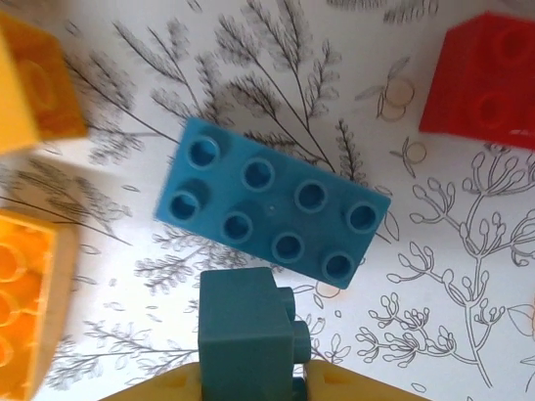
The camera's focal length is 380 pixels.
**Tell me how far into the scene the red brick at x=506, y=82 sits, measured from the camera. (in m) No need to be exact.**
Maybe 0.10 m.

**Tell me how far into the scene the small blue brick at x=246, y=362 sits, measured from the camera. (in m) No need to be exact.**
Maybe 0.07 m.

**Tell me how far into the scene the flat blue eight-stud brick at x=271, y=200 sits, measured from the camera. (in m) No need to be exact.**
Maybe 0.11 m.

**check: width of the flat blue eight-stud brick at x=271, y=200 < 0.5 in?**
No.

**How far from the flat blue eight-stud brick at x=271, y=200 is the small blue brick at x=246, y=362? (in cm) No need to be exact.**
approx 5 cm

